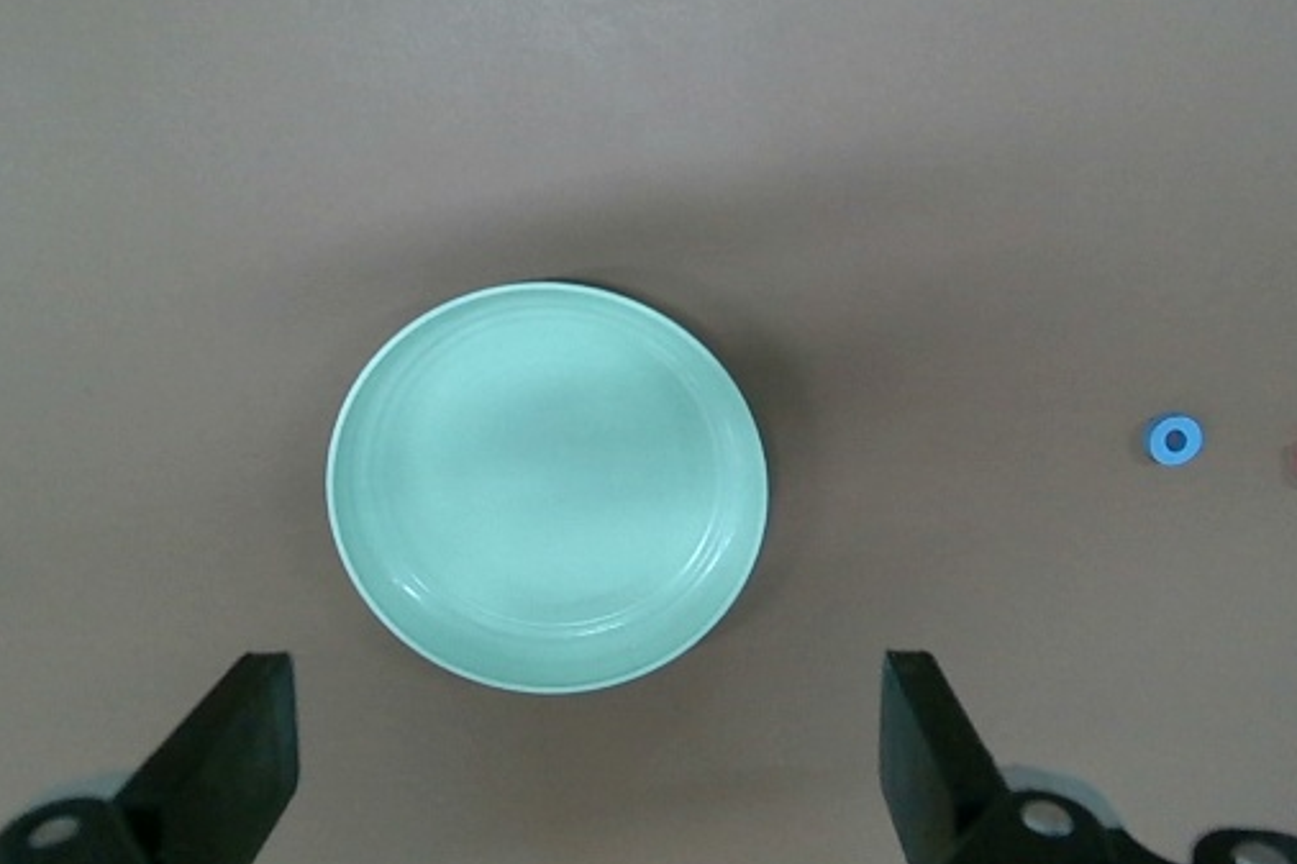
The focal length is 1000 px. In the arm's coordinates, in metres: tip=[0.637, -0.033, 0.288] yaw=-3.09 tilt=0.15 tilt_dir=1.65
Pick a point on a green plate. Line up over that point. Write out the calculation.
Green plate: at (547, 460)
Going straight down, the gripper lands at: (628, 279)
Offset right in the image ≈ -0.040 m
Offset up in the image ≈ -0.085 m
Image right, in the arm's axes = (cos(yaw), sin(yaw)) = (cos(-3.09), sin(-3.09)) = (-0.999, -0.052)
Image up, in the arm's axes = (-sin(yaw), cos(yaw)) = (0.052, -0.999)
Move = offset right × image right + offset up × image up = -0.040 × (-0.999, -0.052) + (-0.085) × (0.052, -0.999) = (0.036, 0.087) m
Target = tip + move = (0.637, -0.033) + (0.036, 0.087) = (0.673, 0.054) m
Length of the move = √(0.036² + 0.087²) = 0.094 m
Lined up before moving (within 0.02 m)? 0.094 ≥ 0.02, so no
